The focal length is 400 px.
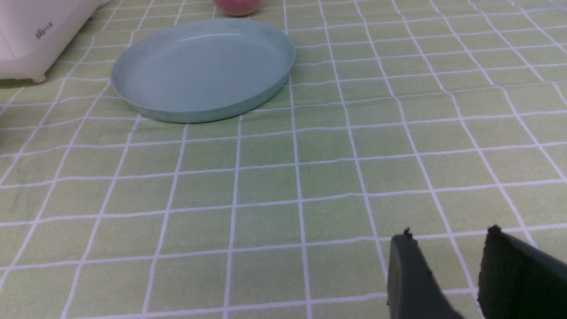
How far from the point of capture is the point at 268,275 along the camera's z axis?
249 millimetres

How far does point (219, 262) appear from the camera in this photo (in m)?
0.258

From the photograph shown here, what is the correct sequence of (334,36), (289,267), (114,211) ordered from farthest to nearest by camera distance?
(334,36) > (114,211) > (289,267)

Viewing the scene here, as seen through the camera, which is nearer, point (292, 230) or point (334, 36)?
point (292, 230)

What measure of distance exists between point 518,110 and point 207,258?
11.34 inches

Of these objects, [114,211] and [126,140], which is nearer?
[114,211]

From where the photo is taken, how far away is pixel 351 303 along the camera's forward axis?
0.232m

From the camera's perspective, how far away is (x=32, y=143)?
364mm

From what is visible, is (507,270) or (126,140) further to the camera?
(126,140)

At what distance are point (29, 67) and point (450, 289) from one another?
432mm

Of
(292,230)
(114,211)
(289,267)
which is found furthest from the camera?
(114,211)

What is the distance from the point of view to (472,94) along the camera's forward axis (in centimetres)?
37.1

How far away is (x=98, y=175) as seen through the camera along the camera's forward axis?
0.325 m

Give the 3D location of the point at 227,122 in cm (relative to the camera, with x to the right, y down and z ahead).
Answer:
(-5.9, -4.1, 36.7)

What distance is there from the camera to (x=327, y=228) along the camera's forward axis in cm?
27.2

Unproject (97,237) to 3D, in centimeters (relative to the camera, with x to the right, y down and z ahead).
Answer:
(-13.4, 4.9, 28.0)

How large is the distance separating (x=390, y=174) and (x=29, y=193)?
0.282m

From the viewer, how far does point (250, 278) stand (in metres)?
0.248

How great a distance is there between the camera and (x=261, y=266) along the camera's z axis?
0.254 m

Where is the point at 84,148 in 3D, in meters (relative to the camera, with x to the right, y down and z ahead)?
(-0.180, -0.016, 0.351)

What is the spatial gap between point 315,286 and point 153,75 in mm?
302

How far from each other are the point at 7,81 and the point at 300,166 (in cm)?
36.0

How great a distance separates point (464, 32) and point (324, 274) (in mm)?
353
